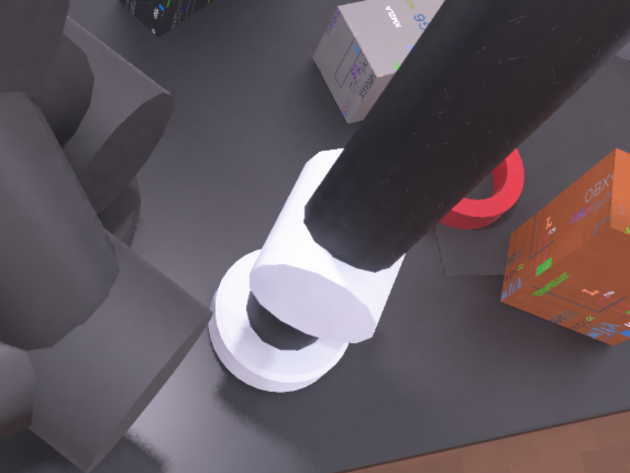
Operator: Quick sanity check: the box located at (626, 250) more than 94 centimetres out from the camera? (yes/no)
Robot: no
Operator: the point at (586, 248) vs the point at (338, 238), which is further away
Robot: point at (586, 248)
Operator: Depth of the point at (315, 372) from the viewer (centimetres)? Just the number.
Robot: 54.9
